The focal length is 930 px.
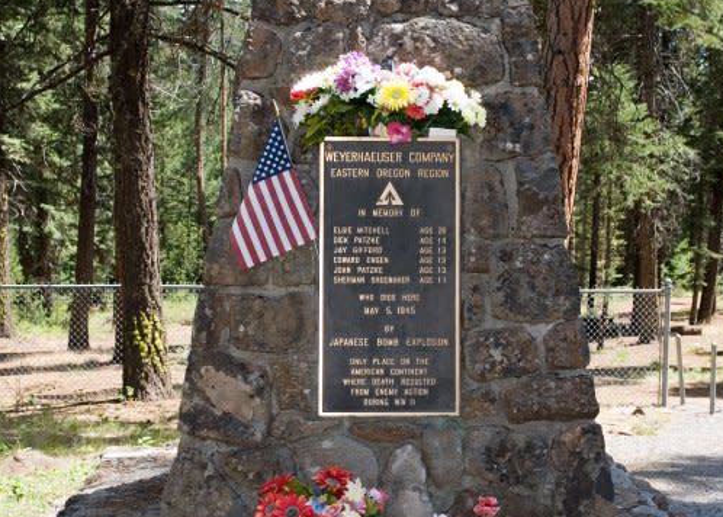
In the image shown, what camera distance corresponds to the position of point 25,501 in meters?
6.64

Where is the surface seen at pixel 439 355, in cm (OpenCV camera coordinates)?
(37, 47, 451)

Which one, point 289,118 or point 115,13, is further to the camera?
point 115,13

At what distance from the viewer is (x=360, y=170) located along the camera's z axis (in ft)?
14.9

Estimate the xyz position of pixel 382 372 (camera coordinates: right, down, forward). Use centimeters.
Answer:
(10, 55, 450)

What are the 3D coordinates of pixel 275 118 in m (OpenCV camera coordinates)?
(-0.42, -0.69, 4.57)

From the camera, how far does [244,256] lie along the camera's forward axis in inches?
176

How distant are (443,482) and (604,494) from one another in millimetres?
782

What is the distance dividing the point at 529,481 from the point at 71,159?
21476 millimetres

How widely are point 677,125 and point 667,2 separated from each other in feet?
28.8

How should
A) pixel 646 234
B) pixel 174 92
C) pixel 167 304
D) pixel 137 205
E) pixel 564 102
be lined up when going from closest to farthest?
pixel 564 102
pixel 137 205
pixel 174 92
pixel 646 234
pixel 167 304

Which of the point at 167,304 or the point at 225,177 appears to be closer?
the point at 225,177

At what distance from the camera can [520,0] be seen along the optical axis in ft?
15.5

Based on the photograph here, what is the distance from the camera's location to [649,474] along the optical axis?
8250 mm

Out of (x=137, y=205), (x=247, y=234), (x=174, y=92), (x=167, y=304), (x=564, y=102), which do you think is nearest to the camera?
(x=247, y=234)

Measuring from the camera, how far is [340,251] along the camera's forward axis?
14.8ft

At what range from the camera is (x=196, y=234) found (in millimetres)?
38495

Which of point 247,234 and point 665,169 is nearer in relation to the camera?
point 247,234

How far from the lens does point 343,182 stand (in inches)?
178

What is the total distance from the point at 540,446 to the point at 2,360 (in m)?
12.7

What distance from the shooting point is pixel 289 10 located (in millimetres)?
4650

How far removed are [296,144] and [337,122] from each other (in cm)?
24

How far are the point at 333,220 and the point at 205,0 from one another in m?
6.16
